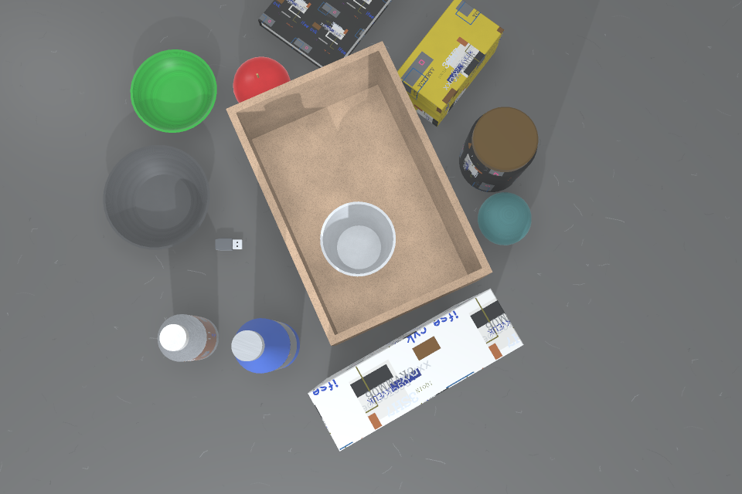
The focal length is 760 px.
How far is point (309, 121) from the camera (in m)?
0.996
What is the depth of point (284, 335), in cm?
82.1
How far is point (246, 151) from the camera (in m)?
0.871
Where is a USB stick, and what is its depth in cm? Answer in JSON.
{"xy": [228, 244], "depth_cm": 96.8}
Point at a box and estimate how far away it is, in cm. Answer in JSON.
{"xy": [448, 59], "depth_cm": 93.3}
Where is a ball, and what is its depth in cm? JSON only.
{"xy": [504, 218], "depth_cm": 91.6}
